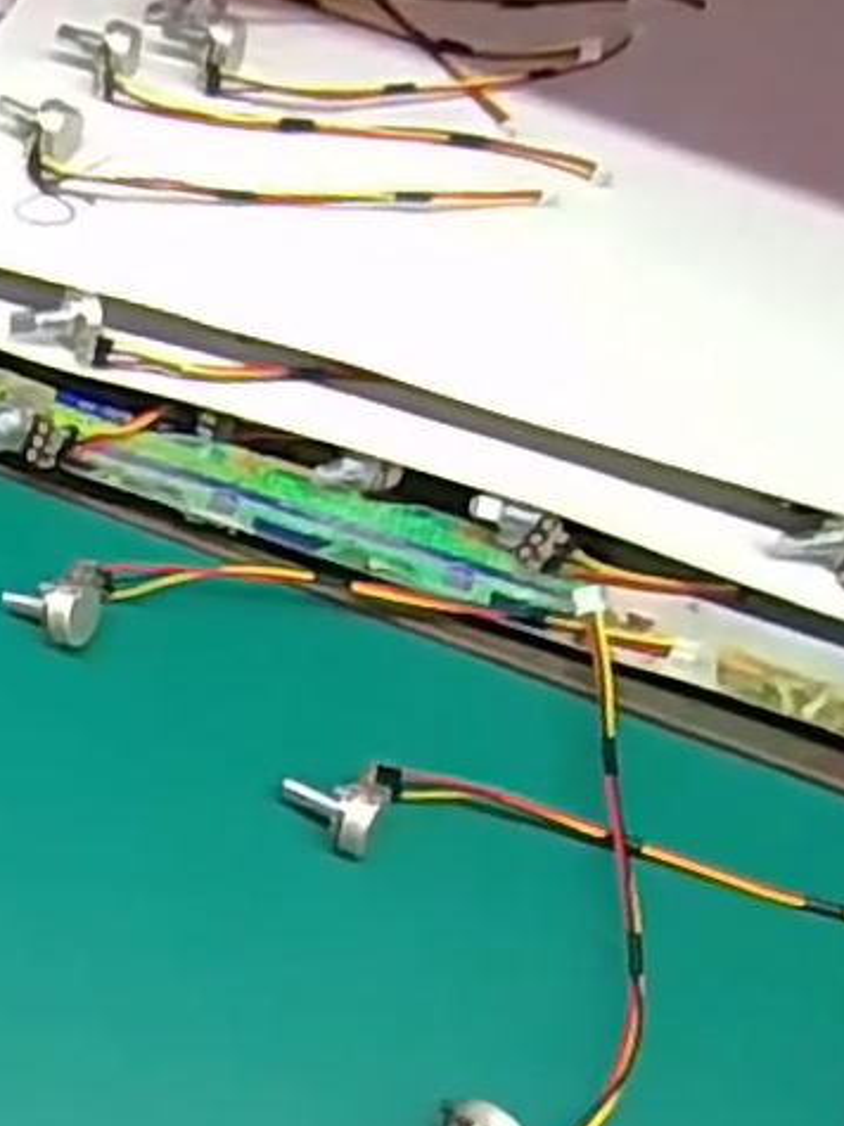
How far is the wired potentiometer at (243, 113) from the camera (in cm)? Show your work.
Edges: (62, 23), (602, 182)
Real span ≈ 16.6 cm
Span in pixels = √((602 − 62)² + (182 − 23)²) = 563 px
Focal length ≈ 1450 px
Distance = focal length × real span / span in pixels = 1450 × 16.6 / 563 = 42.8 cm
